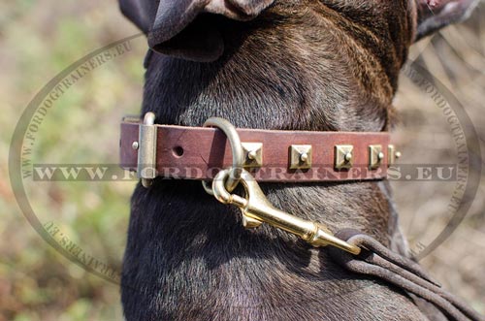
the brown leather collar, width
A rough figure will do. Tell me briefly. The brown leather collar: about 3 centimetres.
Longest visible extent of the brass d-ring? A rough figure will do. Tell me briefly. 4 centimetres or so.
